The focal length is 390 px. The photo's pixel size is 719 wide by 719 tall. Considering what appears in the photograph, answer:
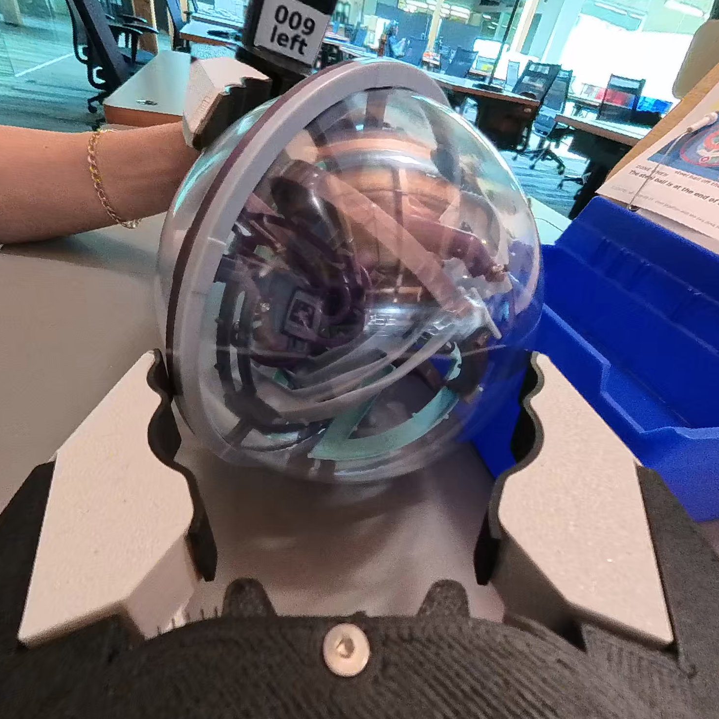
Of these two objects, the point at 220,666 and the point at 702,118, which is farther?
the point at 702,118

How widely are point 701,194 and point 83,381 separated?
18.44 inches

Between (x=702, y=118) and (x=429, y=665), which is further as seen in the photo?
(x=702, y=118)

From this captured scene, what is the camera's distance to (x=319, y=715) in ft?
0.139

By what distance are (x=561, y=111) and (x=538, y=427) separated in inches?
222.98

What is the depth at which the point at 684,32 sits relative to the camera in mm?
4573

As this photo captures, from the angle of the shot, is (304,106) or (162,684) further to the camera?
(304,106)

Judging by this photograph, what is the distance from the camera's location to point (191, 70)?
170 mm

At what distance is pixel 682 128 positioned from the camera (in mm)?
375

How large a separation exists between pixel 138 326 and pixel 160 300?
16.1 centimetres

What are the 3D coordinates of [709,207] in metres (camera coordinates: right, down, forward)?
(0.270, -0.116, 0.321)

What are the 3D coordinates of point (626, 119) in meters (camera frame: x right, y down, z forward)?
(2.331, -2.095, 3.655)

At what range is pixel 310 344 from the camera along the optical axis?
0.120m

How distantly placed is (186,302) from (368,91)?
0.084m

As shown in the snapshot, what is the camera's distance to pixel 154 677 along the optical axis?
0.044 metres

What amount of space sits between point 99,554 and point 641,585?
86 millimetres

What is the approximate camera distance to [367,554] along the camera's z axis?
0.177m

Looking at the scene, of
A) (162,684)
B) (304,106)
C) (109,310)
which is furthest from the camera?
(109,310)

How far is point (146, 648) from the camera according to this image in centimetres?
4.7

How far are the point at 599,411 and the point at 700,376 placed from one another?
8.53 inches

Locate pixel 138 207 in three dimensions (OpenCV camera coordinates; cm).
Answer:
(-17.3, -11.7, 30.4)

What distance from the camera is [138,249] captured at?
34.8 cm

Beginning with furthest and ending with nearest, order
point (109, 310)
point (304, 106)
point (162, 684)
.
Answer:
point (109, 310), point (304, 106), point (162, 684)
